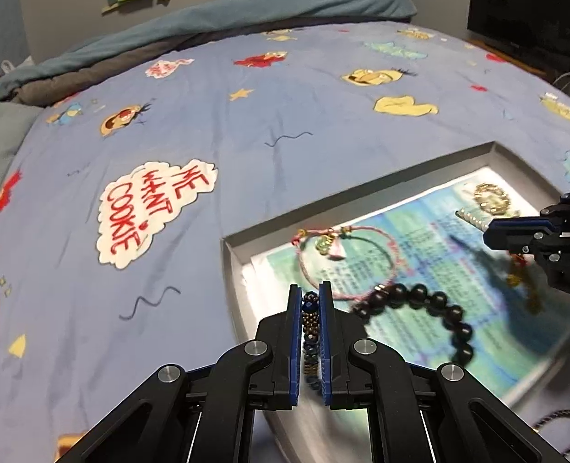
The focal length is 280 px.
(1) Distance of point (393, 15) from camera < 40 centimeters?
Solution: No
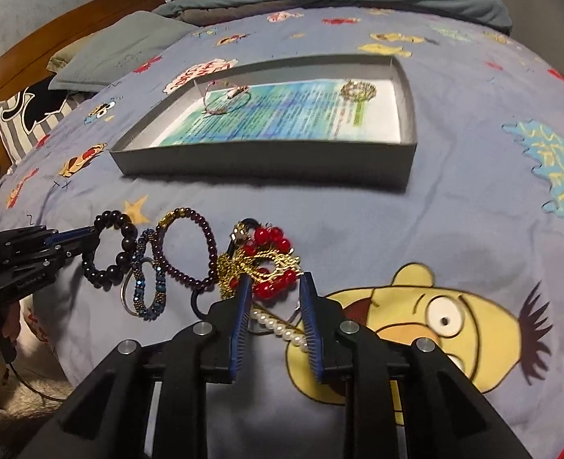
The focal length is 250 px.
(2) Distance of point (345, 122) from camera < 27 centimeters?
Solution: Yes
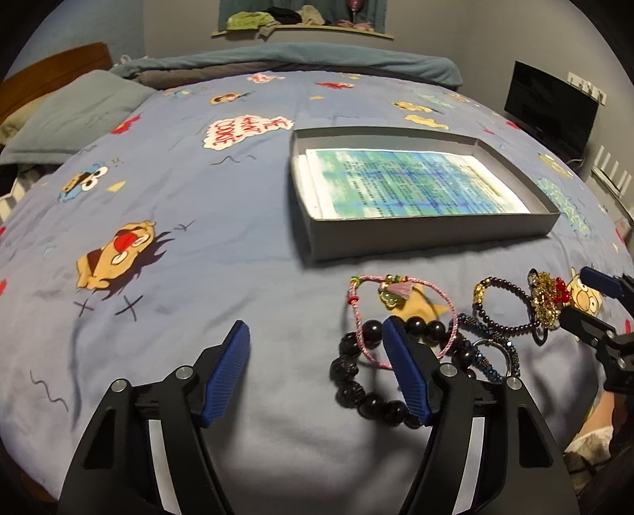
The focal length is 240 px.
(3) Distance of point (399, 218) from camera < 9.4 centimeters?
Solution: No
